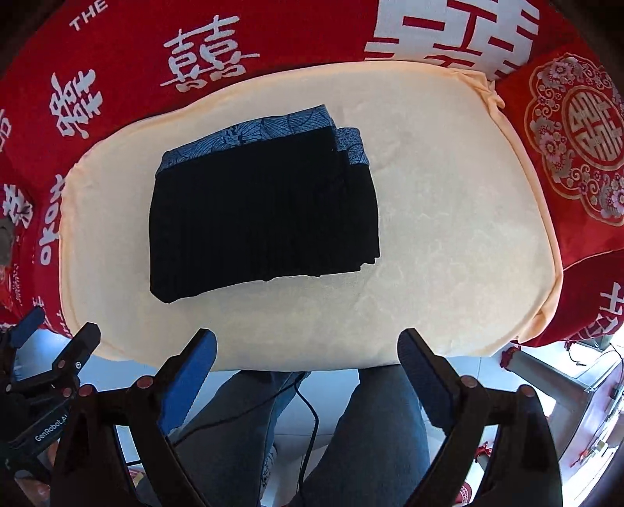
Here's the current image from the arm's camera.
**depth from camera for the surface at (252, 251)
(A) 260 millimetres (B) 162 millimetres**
A

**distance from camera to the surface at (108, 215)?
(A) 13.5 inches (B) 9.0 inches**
A

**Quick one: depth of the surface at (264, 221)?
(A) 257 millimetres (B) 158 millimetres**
A

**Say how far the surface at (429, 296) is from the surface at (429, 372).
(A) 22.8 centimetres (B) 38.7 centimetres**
A

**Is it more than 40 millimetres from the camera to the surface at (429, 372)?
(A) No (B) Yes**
B

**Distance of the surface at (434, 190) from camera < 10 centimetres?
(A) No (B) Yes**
A

